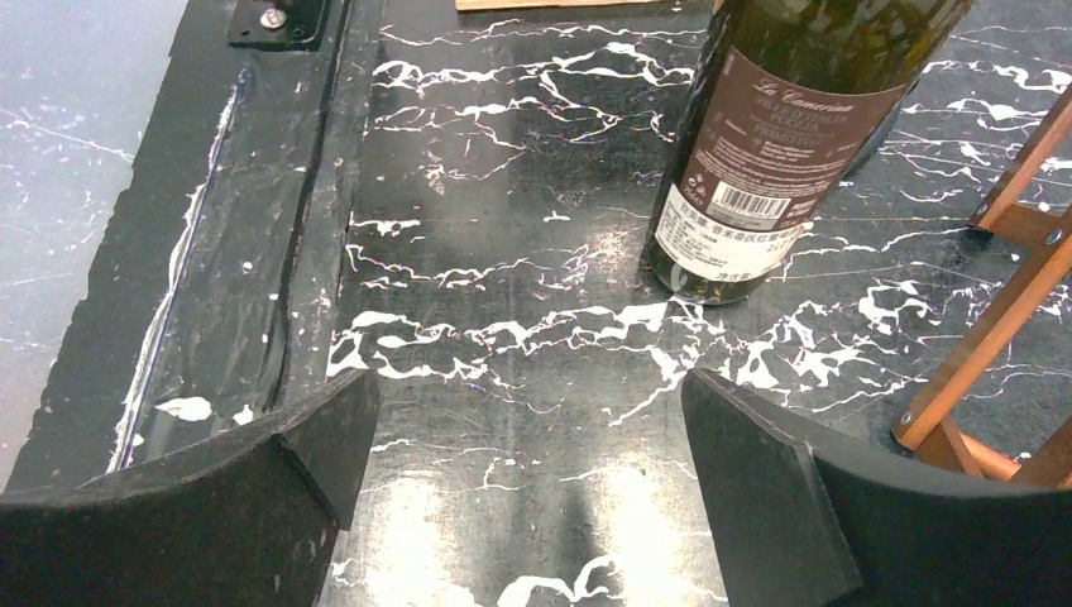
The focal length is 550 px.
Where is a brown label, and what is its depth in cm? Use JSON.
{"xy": [783, 133], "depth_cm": 19.1}
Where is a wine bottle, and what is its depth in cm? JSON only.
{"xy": [809, 68], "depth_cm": 16.9}
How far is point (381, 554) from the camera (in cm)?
26.8
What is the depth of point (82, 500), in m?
0.06
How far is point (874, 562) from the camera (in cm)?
6.7
